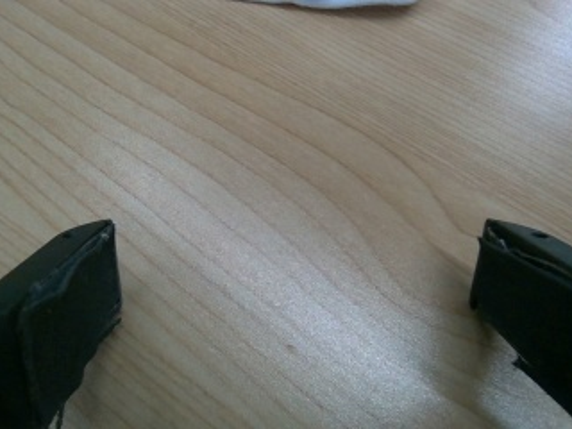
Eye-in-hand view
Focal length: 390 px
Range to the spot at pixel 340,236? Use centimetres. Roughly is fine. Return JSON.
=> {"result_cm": 11}
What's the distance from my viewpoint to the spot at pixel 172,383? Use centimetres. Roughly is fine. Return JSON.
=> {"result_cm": 9}
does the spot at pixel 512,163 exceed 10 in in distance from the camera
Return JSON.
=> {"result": false}
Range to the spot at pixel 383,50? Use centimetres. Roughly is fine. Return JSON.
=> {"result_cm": 14}
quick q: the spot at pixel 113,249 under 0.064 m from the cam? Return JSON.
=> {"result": false}
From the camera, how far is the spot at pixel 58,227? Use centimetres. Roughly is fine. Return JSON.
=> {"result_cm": 11}
